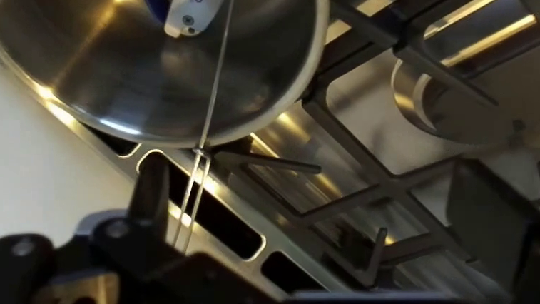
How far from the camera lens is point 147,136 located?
0.276 metres

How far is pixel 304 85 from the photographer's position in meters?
0.234

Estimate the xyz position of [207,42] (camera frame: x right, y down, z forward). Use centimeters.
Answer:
(-4.0, -6.9, 32.3)

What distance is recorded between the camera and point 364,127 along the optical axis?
453 millimetres

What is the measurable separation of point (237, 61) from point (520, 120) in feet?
0.759

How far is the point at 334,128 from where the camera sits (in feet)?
1.333

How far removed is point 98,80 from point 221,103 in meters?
0.073

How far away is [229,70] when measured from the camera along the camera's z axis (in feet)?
0.991

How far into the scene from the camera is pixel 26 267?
0.097 metres

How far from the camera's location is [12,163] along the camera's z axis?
387 millimetres

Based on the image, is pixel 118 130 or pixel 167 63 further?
pixel 167 63

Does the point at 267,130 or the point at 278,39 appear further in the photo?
the point at 267,130

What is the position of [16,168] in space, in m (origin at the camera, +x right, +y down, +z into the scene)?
(-0.197, 0.013, 0.387)

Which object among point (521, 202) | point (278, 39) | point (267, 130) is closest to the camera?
point (521, 202)

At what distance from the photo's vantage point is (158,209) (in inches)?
5.02

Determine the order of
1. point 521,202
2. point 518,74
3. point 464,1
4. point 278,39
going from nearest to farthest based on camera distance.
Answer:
point 521,202 → point 278,39 → point 464,1 → point 518,74

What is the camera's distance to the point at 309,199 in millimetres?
474

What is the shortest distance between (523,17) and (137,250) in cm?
35.0

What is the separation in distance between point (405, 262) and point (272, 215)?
0.153 meters

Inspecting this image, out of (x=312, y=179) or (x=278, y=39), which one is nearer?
(x=278, y=39)

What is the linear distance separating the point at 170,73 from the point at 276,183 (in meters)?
0.186

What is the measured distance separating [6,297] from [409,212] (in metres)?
0.420

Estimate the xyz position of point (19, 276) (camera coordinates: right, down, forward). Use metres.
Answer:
(-0.047, 0.023, 0.095)
